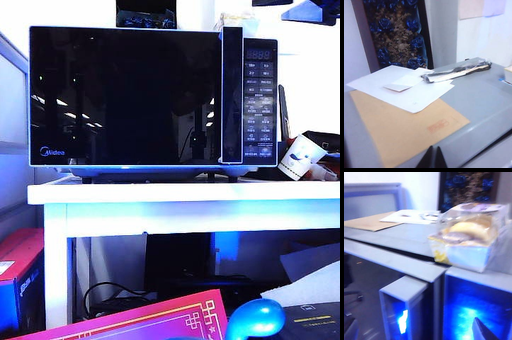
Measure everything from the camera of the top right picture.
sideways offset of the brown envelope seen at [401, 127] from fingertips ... left: 7.1 centimeters
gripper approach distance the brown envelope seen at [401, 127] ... 12.7 centimeters
